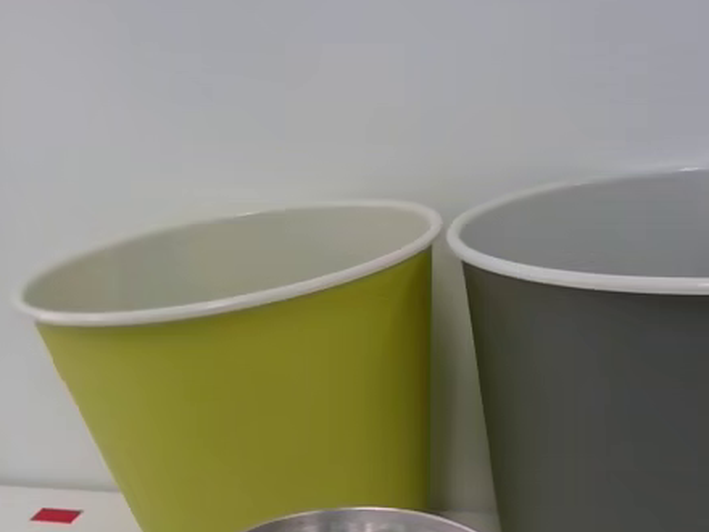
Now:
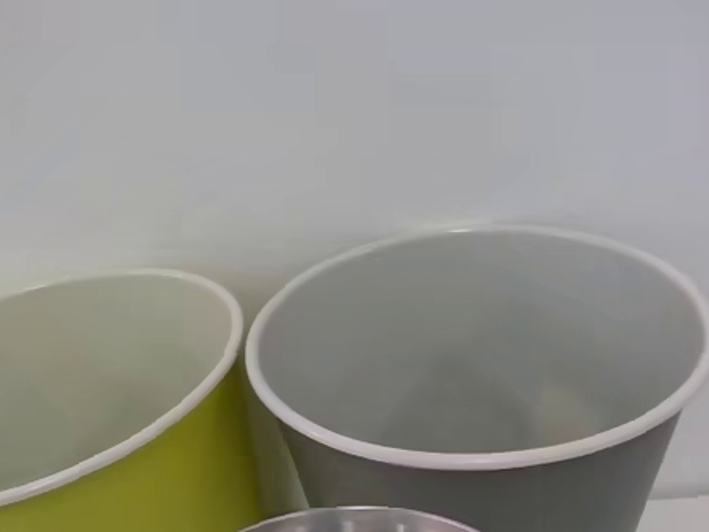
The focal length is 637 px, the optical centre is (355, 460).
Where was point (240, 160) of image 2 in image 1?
[456, 88]
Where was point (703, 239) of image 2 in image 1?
out of view
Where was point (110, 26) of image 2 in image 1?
out of view
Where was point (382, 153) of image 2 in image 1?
[607, 80]
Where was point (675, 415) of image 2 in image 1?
out of view
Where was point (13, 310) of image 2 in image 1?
[216, 234]
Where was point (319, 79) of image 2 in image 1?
out of view
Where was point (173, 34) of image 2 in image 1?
out of view
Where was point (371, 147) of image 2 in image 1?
[595, 73]
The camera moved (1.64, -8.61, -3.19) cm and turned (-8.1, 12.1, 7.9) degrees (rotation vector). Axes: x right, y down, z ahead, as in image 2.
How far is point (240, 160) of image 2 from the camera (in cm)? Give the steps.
Same point in image 1: (456, 88)
Lens distortion: small
Without the rotation = (456, 88) rotated by (8.1, -12.1, -7.9) degrees = (260, -45)
Parallax in y = -45 - 160 = -205 px
Pixels from centre = -45 - 460 = -505 px
Depth = (focal length * move down - pixels from centre * move ahead) / parallax = (637 * (-8.61) - (-505) * (-3.19)) / (-205) = (-5484.57 - 1610.95) / (-205) = -7095.52 / (-205) = 34.6 cm
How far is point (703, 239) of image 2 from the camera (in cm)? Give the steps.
Same point in image 1: out of view, so can't triangulate
Depth ~ 36.0 cm
